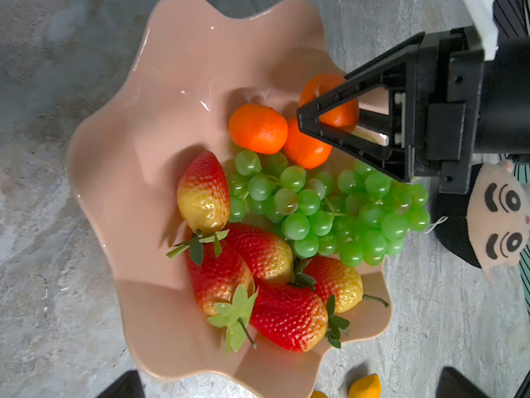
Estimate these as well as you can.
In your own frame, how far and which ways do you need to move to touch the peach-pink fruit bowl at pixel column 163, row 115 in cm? left by 8 / up by 5 / forward by 13
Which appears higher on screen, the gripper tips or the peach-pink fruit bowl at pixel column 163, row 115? the peach-pink fruit bowl at pixel column 163, row 115
